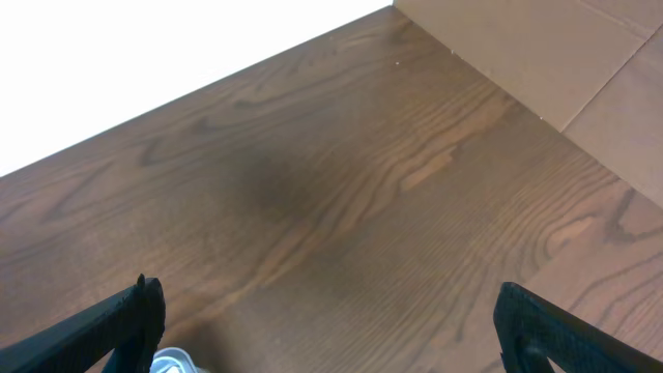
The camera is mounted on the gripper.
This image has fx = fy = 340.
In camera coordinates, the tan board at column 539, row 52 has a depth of 504 mm.
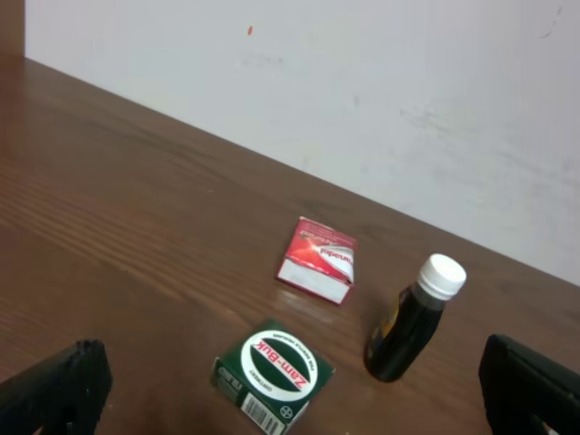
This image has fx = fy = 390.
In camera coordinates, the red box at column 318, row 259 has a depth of 373 mm.
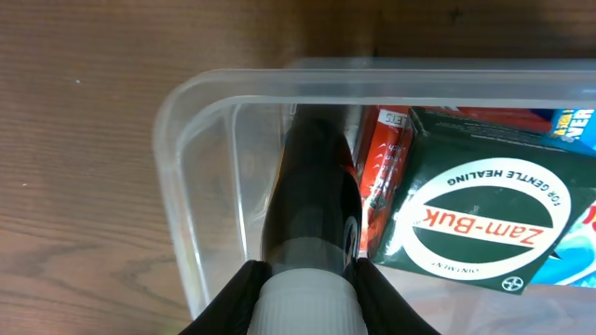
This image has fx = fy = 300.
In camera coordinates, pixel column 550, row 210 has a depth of 100 mm.
